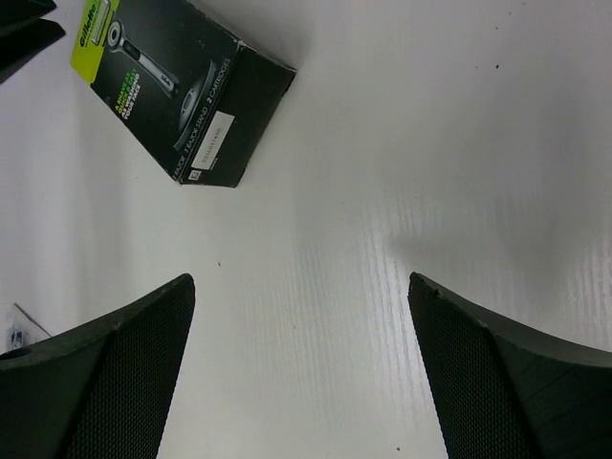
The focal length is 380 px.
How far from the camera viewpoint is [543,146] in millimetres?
173

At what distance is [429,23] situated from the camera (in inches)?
7.84

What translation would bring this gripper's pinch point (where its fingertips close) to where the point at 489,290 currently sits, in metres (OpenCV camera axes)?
(0.096, 0.010, 0.040)

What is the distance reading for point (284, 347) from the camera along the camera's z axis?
0.264 m

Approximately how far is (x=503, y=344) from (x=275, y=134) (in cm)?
21.2

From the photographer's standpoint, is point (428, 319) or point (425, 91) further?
point (425, 91)

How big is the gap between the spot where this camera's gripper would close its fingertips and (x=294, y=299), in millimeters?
112

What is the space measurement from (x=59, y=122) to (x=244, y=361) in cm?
37.0

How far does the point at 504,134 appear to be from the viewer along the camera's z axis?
182 mm

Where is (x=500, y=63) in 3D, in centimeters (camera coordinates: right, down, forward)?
(9.6, -8.2, 18.1)

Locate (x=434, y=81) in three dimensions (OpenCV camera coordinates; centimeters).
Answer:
(7.0, -8.0, 19.9)

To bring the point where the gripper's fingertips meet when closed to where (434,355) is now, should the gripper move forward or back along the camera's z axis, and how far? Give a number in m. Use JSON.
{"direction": "back", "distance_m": 0.029}

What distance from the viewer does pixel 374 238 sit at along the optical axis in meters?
0.222

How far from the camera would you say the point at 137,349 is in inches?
3.88

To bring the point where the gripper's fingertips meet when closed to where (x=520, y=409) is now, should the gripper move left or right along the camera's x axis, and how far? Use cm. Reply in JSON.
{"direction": "right", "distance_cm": 4.4}

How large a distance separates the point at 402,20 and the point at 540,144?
0.102 metres

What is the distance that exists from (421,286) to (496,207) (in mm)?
81

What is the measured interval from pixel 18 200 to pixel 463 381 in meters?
0.618

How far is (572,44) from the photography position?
165 mm

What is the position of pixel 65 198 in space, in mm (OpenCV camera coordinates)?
(-285, -38, 442)

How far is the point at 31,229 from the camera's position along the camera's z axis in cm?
50.0

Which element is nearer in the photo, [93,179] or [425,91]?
[425,91]

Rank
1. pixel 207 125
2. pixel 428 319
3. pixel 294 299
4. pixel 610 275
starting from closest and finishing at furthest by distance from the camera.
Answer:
pixel 428 319 < pixel 610 275 < pixel 207 125 < pixel 294 299

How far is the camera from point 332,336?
242mm

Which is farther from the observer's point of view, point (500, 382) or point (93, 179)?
point (93, 179)

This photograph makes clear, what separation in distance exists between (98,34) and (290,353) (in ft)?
0.922

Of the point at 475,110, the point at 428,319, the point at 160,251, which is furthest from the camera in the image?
the point at 160,251
